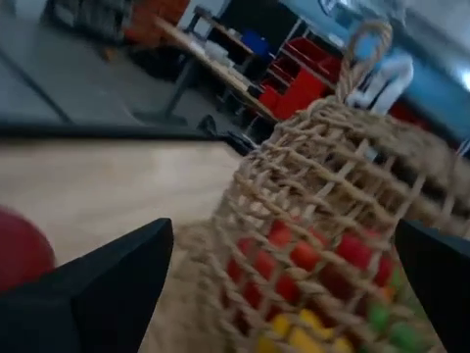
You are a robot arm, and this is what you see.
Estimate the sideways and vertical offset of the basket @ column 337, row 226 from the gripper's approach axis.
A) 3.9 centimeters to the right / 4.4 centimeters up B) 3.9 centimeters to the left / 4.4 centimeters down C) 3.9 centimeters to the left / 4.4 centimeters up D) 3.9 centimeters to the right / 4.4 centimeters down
D
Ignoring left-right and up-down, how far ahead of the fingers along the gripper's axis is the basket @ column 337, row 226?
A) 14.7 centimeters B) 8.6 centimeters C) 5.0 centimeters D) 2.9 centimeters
B
